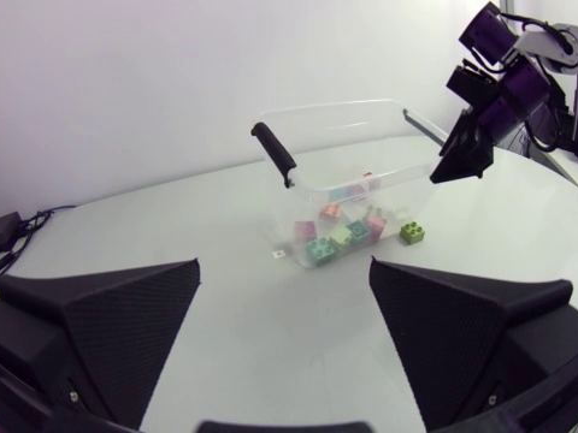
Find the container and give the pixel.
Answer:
[331,114]

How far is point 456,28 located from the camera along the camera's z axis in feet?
2.44

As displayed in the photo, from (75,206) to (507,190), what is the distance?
1.18 metres

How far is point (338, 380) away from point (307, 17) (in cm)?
77.0

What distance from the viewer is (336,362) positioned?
0.28 m

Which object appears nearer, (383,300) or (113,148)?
(383,300)

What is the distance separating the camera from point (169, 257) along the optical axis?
1.422ft

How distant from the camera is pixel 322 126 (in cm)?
45.4

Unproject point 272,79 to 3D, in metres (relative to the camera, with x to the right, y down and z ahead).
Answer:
(-0.042, -0.354, 0.646)

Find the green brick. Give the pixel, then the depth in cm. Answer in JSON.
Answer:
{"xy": [414, 232], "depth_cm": 42.4}

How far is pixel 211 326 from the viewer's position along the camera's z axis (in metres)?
0.32

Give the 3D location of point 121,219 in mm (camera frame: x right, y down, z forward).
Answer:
(-377, 13, 532)

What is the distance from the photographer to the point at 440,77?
33.18 inches

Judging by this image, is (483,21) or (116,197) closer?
(483,21)

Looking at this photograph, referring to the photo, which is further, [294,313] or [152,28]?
[152,28]

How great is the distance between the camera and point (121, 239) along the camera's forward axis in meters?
0.47

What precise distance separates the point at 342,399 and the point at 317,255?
207 mm

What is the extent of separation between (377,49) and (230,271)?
0.76m

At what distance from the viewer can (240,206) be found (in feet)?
1.84
